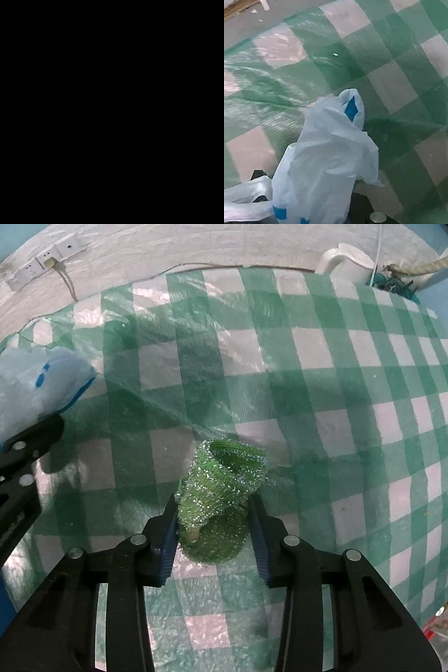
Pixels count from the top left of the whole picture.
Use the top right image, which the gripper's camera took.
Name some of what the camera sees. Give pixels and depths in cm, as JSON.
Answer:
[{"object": "green checked tablecloth", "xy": [424, 55], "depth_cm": 17.4}]

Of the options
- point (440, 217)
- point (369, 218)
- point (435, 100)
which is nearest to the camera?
point (369, 218)

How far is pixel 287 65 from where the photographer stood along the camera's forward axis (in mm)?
158

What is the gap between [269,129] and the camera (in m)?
0.15

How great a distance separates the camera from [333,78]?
0.531 feet

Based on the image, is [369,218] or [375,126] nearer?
[369,218]

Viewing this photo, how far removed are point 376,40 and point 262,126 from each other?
11.1cm

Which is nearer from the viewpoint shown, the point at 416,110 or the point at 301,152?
the point at 301,152

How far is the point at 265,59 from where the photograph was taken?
15.5 centimetres

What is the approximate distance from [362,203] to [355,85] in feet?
0.31

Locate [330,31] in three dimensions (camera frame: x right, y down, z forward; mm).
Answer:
(-3, -63, 165)

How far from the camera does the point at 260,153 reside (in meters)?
0.14

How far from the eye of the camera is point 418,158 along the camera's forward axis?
6.08 inches

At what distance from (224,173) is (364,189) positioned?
98mm

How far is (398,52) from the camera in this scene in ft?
0.56

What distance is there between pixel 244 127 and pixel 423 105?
0.14 meters

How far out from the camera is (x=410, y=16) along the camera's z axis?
0.18 m

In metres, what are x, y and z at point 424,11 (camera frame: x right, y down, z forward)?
(0.086, -0.092, 0.179)
